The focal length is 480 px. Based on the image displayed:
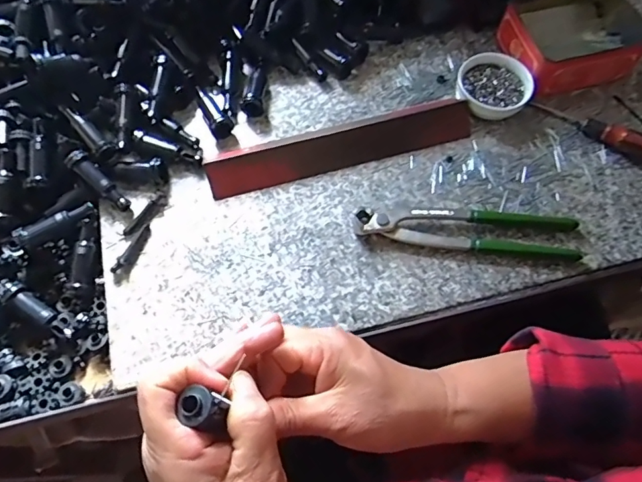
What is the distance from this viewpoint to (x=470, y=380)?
0.29 meters

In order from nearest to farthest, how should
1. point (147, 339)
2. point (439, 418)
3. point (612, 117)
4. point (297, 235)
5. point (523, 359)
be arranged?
point (439, 418), point (523, 359), point (147, 339), point (297, 235), point (612, 117)

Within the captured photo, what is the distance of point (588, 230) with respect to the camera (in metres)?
0.44

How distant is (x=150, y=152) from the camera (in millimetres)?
457

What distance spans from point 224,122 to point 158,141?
0.07m

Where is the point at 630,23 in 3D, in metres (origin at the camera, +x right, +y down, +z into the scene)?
(0.329, -0.231, 0.509)

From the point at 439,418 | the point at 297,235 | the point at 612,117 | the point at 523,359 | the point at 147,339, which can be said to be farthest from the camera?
the point at 612,117

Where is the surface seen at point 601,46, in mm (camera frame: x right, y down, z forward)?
(298, -207, 508)

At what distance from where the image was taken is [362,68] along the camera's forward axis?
1.721ft

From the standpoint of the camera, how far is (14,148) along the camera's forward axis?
0.43m

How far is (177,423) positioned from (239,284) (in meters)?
0.20

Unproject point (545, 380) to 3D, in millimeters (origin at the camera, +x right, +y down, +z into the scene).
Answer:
(141, 88, 299)

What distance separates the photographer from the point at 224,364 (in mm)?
252

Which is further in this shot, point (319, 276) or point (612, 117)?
point (612, 117)

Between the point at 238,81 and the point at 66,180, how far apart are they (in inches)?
7.71

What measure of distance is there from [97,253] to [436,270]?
304 mm

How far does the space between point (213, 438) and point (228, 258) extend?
0.702 feet

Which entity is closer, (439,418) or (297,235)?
(439,418)

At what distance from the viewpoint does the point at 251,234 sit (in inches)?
17.10

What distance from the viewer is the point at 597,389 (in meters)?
0.29

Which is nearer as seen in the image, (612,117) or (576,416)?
(576,416)

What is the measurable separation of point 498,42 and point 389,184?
0.23 metres

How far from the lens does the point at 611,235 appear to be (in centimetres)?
43.7
